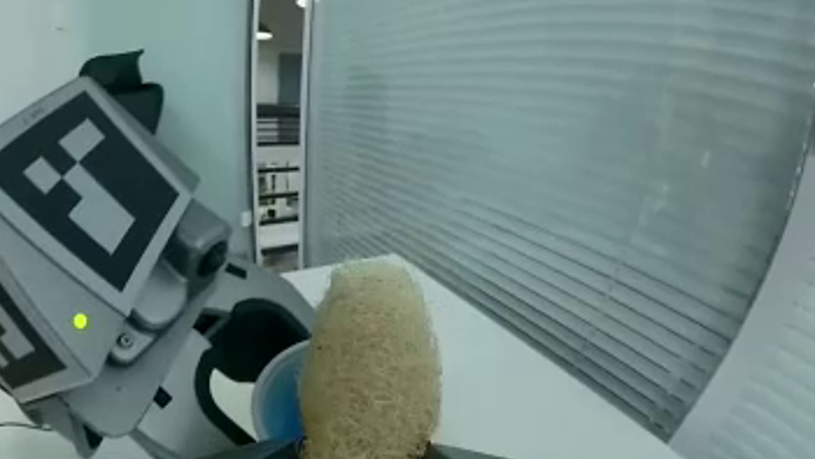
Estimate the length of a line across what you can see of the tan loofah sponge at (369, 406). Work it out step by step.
Actual size ≈ 4.0 cm
Edges: (301, 406), (441, 406)
Size in pixels = 441 - 301 = 140 px
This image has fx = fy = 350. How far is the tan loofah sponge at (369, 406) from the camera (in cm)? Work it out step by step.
Depth = focal length · actual size / size in pixels = 350 · 4.0 / 140 = 10.0 cm
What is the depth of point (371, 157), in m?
0.726
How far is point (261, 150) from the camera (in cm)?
194.7
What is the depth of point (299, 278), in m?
0.514
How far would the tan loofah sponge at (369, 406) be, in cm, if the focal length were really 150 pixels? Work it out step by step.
Depth = focal length · actual size / size in pixels = 150 · 4.0 / 140 = 4.3 cm
